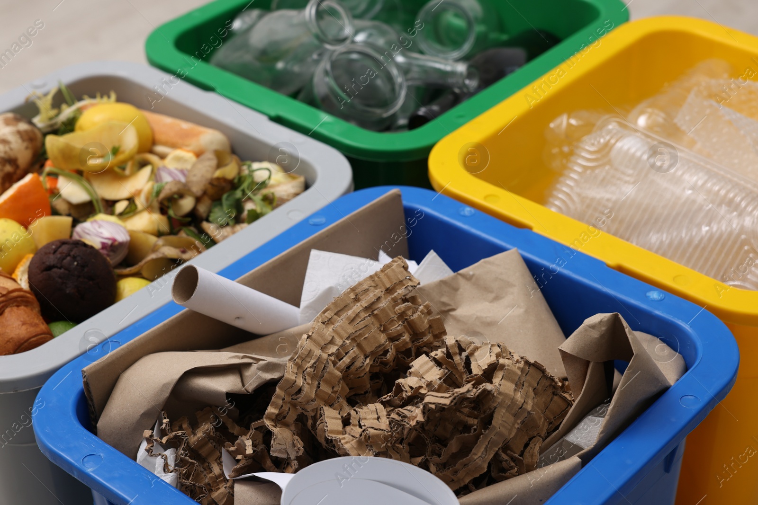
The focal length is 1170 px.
- Who's farther from the camera here, point [251, 59] or point [72, 304]? Answer in a sentence.
- It would be point [251, 59].
- Which one is more in the foreground, the chocolate muffin near [71, 280] or point [188, 134]? Answer in a sentence.
- The chocolate muffin near [71, 280] is nearer.
- How far back from the lens is point [671, 352], in centimeters? Roughly is fine. Answer in a sentence.
- Its depth is about 90 centimetres.
